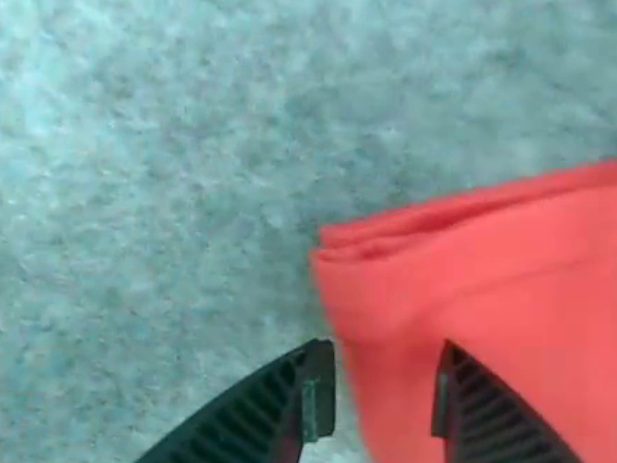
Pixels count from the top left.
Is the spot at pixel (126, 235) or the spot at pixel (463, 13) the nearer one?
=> the spot at pixel (463, 13)
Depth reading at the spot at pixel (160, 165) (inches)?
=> 5.2 inches
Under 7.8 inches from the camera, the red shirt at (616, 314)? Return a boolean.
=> true
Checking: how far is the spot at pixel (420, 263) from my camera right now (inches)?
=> 4.9 inches
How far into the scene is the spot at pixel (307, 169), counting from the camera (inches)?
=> 5.1 inches
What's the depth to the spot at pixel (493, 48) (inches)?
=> 4.7 inches
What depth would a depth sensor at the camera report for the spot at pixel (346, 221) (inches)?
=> 5.2 inches
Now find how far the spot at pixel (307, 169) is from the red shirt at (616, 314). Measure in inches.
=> 2.8 inches
